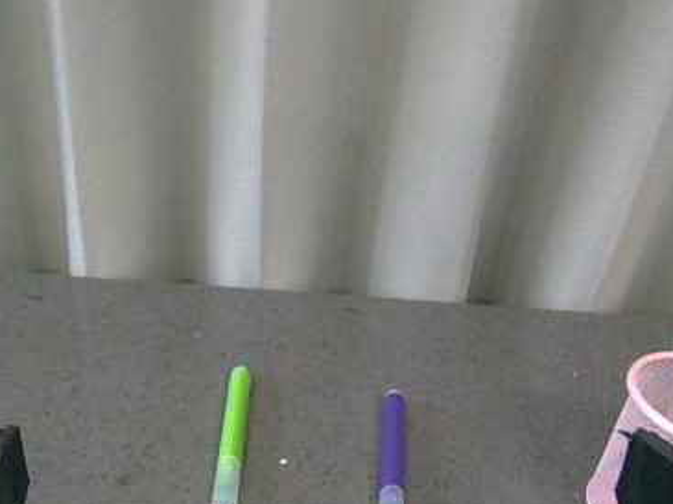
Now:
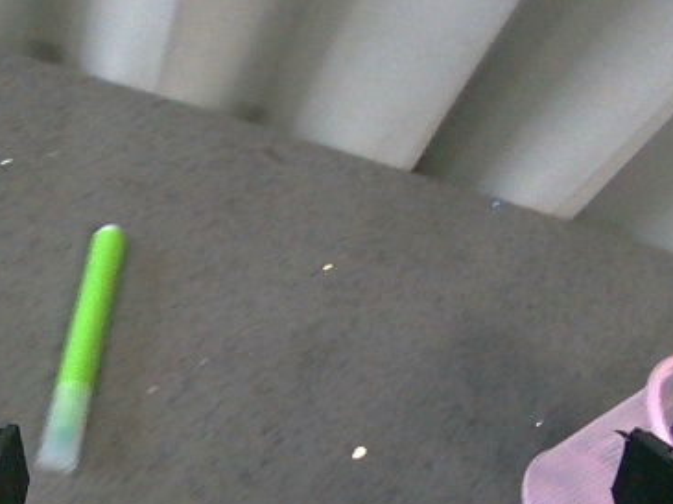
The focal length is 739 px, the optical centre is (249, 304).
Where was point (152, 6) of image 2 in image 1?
[246, 228]
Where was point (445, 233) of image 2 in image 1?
[498, 339]
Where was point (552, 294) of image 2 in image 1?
[600, 366]
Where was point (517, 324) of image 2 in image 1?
[570, 390]
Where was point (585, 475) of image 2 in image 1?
[619, 463]
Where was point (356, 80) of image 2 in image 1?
[400, 245]
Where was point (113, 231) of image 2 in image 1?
[242, 370]
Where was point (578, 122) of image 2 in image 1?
[579, 235]
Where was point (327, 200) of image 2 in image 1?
[398, 332]
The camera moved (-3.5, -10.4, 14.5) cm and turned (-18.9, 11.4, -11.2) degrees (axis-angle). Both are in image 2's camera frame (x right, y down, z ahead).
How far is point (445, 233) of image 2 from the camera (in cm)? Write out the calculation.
Match in image 1: (498, 339)
Lens distortion: small
Without the rotation = (498, 339) rotated by (18.9, -11.4, 11.2) degrees = (360, 128)
Disparity in y = 128 - 233 = -105 px
Pixels from centre = 128 - 304 = -176 px
Depth = (focal length * move down - pixels from centre * move ahead) / disparity = (739 * (-10.4) - (-176) * 14.5) / (-105) = (-7685.6 - (-2552)) / (-105) = -5133.6 / (-105) = 48.9 cm
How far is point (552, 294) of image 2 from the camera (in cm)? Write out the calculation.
Match in image 1: (600, 366)
Lens distortion: small
Without the rotation = (600, 366) rotated by (18.9, -11.4, 11.2) degrees = (442, 174)
Disparity in y = 174 - 294 = -120 px
Pixels from centre = 174 - 304 = -130 px
Depth = (focal length * move down - pixels from centre * move ahead) / disparity = (739 * (-10.4) - (-130) * 14.5) / (-120) = (-7685.6 - (-1885)) / (-120) = -5800.6 / (-120) = 48.3 cm
